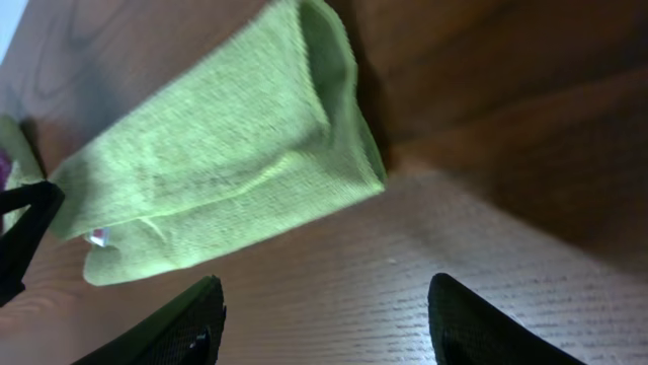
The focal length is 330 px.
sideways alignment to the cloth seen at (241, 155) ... Left by 41 millimetres.
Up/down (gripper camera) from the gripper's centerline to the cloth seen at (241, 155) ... Up.
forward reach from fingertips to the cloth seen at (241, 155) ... 85 millimetres.
